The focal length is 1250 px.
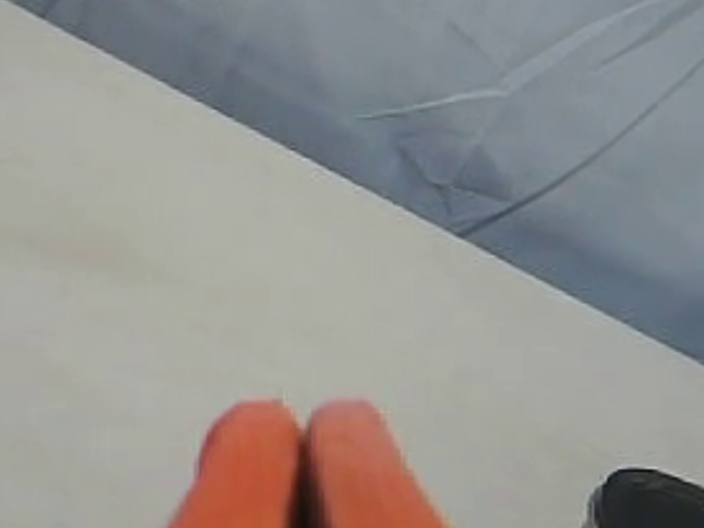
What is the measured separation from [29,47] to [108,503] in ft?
1.002

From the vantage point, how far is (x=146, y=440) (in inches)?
17.18

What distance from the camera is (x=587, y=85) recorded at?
73.4 cm

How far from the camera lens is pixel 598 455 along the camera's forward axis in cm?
60.0

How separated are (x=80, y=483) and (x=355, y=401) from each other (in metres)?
0.151

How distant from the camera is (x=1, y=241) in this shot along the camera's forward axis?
1.582 ft

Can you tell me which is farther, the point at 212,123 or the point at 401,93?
the point at 401,93

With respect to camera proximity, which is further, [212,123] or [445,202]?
[445,202]

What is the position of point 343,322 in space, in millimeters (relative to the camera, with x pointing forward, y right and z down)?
(572, -4, 26)

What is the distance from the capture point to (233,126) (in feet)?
2.232

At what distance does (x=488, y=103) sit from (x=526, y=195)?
0.213 feet

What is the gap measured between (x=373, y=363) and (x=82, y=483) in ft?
0.600

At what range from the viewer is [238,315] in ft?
1.743

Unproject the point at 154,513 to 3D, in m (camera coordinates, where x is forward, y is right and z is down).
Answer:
(0.410, -0.064, 0.080)

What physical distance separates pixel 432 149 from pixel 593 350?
0.512ft

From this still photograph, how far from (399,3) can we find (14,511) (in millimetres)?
423

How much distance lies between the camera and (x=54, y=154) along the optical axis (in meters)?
0.555

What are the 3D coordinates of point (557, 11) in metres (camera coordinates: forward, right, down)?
(0.714, 0.117, -0.144)

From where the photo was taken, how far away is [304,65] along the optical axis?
0.734m

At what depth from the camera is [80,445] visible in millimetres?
416
